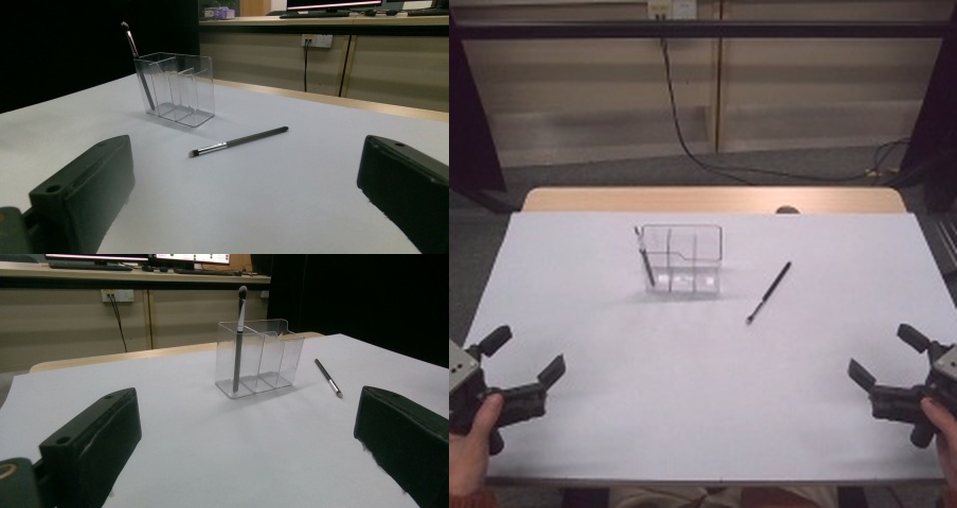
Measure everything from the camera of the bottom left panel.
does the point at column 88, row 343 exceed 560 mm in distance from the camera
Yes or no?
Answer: yes
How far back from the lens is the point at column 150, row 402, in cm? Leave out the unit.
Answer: 32.2
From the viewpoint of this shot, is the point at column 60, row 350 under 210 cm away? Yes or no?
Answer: yes
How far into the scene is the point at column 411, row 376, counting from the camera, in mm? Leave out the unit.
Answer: 472
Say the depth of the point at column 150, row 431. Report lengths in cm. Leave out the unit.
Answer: 27.1
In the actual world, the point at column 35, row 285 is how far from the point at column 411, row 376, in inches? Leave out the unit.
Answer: 48.5
